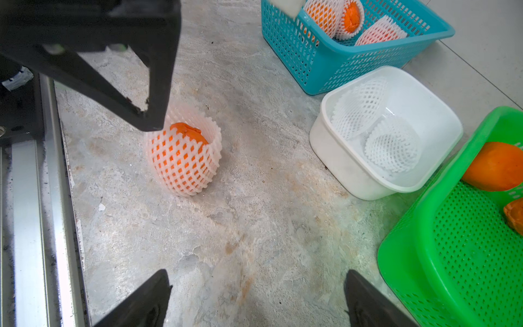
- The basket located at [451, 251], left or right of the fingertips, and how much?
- About 28.6 cm to the right.
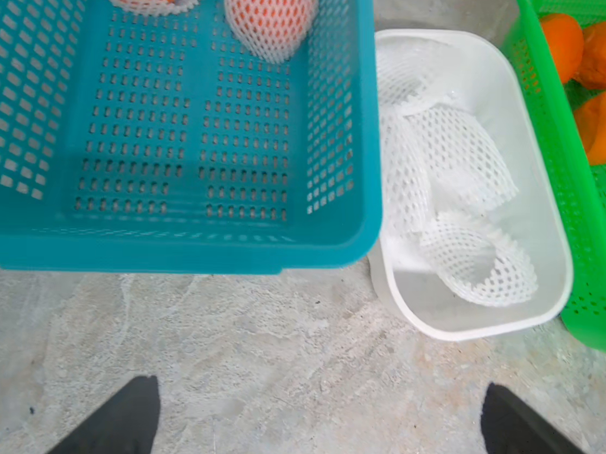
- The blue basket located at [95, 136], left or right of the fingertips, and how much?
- About 18.6 cm to the left.
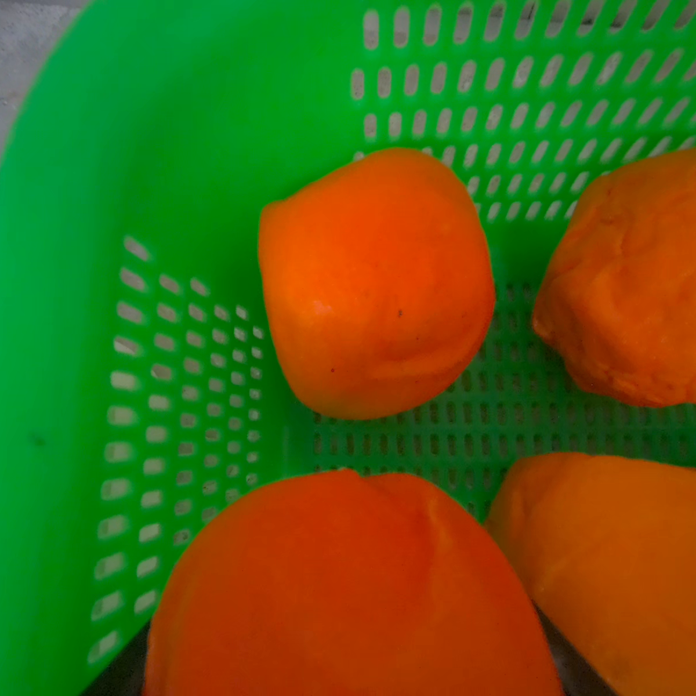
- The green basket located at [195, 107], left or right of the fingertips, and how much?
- About 3.6 cm to the left.
